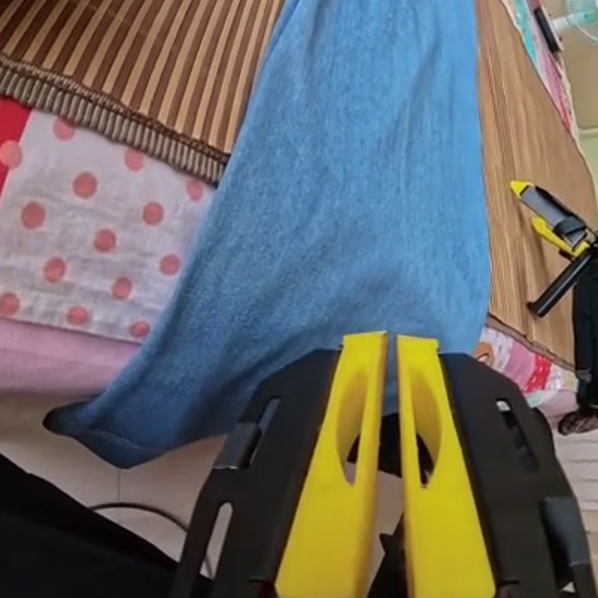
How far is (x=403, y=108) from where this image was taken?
0.974 feet

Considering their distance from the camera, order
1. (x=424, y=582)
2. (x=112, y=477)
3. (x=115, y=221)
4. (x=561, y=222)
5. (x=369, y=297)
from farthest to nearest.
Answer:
(x=112, y=477) → (x=561, y=222) → (x=369, y=297) → (x=115, y=221) → (x=424, y=582)

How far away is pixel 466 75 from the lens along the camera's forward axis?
0.431m

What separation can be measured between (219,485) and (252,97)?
0.177 metres

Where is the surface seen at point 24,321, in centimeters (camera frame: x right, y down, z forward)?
(-10.6, 0.6, 14.7)

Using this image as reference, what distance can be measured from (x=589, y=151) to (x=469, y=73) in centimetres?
192.4

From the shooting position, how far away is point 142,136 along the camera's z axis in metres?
0.160

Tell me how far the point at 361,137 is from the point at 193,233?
12.3 centimetres

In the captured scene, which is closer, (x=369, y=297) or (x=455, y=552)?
(x=455, y=552)

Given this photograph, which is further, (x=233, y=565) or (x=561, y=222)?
(x=561, y=222)

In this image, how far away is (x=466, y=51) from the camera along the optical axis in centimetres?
44.3

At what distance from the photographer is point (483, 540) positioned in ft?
0.198

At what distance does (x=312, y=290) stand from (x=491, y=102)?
0.506 m

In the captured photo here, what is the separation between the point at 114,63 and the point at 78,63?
1.6 centimetres

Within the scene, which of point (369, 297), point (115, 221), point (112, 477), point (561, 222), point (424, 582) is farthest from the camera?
point (112, 477)

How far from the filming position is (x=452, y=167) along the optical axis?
37.1 centimetres

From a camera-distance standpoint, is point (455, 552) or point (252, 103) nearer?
point (455, 552)

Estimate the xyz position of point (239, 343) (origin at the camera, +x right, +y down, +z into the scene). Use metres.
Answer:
(-0.029, 0.021, 0.204)

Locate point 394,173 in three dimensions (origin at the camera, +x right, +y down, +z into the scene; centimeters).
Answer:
(6.2, -8.6, 27.6)

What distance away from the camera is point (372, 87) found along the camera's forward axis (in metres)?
0.275

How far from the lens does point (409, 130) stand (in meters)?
0.306

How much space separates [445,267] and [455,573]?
0.287m

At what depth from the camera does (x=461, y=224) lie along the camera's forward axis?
1.162 feet
